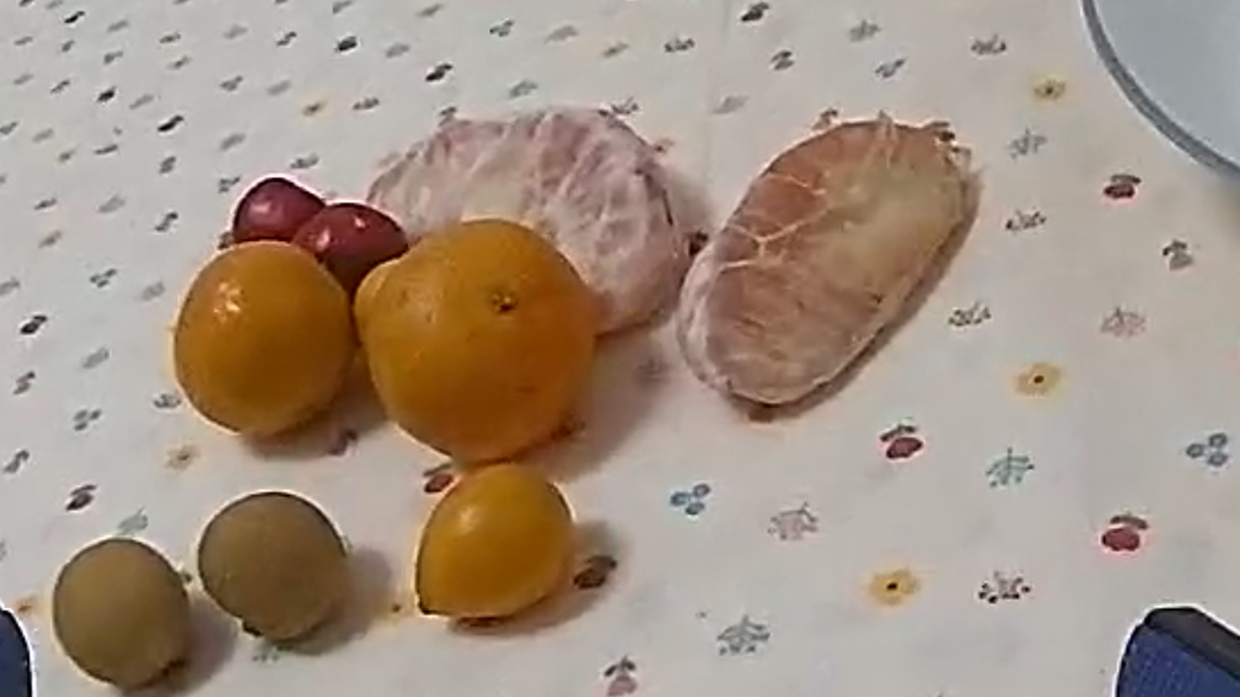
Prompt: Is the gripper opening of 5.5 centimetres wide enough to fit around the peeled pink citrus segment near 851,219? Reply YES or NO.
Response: YES.

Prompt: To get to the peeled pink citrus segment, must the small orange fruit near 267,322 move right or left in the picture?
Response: Right.

